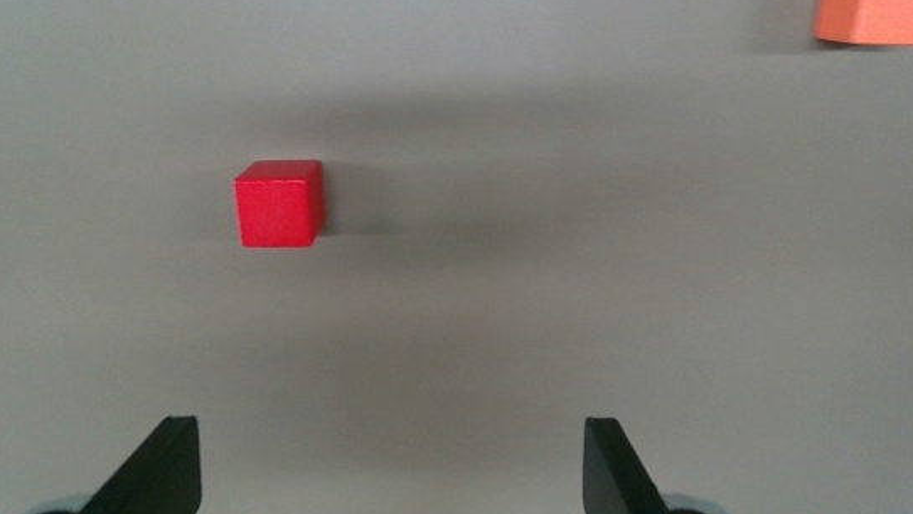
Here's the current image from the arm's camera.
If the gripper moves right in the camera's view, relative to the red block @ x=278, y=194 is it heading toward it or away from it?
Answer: away from it
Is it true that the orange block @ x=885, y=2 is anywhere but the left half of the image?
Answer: yes
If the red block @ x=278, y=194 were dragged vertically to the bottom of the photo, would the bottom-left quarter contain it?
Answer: yes
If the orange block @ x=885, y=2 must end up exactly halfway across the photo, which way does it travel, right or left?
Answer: left
